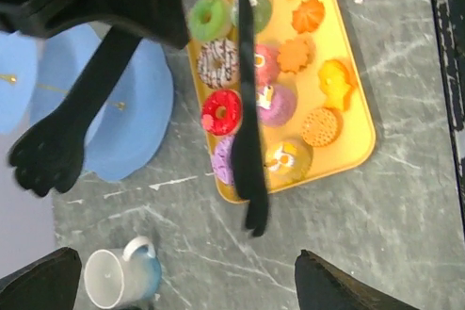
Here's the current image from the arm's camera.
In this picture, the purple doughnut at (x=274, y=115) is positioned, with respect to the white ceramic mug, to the right.
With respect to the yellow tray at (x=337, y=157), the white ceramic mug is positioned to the left in the frame.
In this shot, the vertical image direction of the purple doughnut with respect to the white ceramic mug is up.
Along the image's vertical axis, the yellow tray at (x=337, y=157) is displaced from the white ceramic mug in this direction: up.
